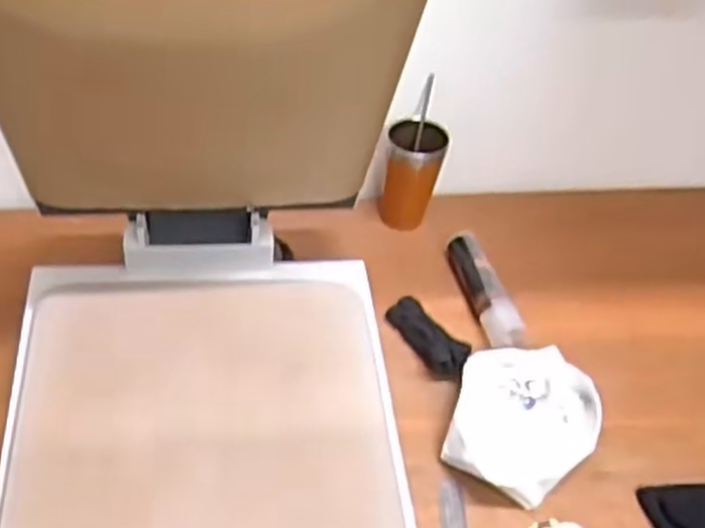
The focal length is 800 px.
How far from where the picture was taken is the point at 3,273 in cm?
105.4

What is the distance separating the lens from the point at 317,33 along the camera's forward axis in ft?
2.469

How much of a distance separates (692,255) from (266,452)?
0.744 meters

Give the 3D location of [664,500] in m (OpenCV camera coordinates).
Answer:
(0.333, 0.259, 0.904)

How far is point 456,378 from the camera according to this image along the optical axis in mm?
976

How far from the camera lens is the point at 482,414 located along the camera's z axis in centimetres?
93.7

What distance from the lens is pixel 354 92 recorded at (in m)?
0.826

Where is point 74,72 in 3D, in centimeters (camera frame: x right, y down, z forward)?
(-26.0, -17.9, 72.9)

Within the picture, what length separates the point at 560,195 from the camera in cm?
131.8

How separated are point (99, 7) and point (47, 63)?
0.083 meters

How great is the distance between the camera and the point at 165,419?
0.816 metres

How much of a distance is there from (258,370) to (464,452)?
0.247 metres

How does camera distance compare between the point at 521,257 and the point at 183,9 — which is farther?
the point at 521,257

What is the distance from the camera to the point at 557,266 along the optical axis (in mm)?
1223

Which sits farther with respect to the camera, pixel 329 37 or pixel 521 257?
pixel 521 257

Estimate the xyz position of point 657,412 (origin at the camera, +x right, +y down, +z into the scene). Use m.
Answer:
(0.366, 0.185, 1.026)

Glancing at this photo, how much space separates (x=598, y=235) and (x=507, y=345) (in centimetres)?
28.9

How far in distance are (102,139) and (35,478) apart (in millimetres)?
358

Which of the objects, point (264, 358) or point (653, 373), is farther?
point (653, 373)

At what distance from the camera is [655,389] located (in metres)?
1.059

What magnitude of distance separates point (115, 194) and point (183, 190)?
0.080m

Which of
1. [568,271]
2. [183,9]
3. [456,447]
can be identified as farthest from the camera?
[568,271]

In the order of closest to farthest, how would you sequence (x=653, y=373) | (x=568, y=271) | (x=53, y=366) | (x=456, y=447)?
(x=53, y=366), (x=456, y=447), (x=653, y=373), (x=568, y=271)
